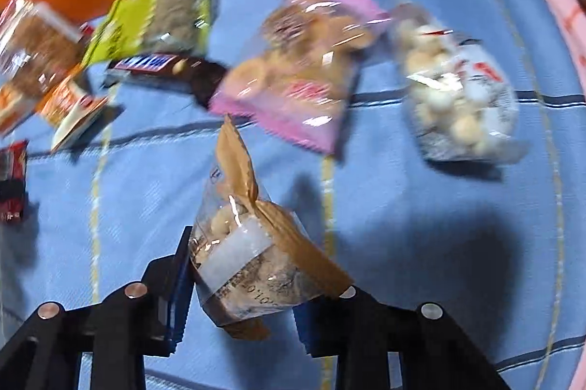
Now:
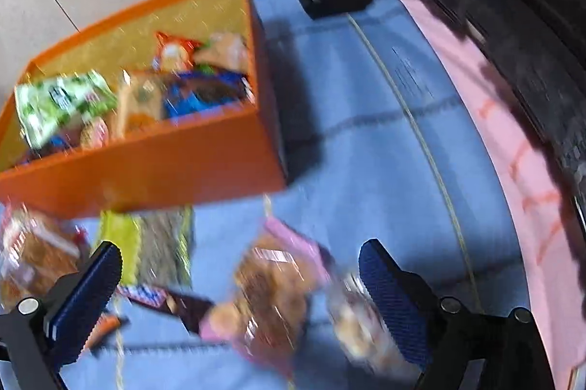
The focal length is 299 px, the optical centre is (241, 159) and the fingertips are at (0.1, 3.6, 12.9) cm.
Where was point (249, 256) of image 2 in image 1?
[286, 6]
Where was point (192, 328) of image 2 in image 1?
[202, 101]
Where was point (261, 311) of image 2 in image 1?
[298, 57]
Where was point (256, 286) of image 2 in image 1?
[293, 31]
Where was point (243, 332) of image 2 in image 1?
[270, 88]
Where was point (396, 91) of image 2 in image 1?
out of view
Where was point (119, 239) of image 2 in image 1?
[127, 15]
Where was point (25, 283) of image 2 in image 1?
[13, 73]
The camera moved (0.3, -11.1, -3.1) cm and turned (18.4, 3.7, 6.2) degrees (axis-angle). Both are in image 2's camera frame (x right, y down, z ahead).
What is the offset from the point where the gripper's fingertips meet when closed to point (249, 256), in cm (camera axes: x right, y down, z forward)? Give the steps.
Same point in image 1: (286, 6)
Lens distortion: too large to triangulate
Estimated depth ≈ 21.7 cm
Right of the camera ≈ 0.6 cm
Down from the camera ≈ 7.3 cm
Offset = (right, down, depth) - fingertips = (0.6, 7.3, 21.7) - (0.1, 3.6, 12.9) = (0.5, 3.7, 8.8) cm
Would closing now pinch that exact spot? no
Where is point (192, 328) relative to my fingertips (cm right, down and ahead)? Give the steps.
Same point in image 1: (202, 101)
Lens distortion: too large to triangulate
Estimated depth ≈ 20.5 cm
Right of the camera ≈ -3.8 cm
Down from the camera ≈ 13.3 cm
Offset = (right, down, depth) - fingertips = (-3.8, 13.3, 20.5) - (0.1, 3.6, 12.9) = (-3.9, 9.7, 7.6) cm
Would closing now pinch that exact spot? no
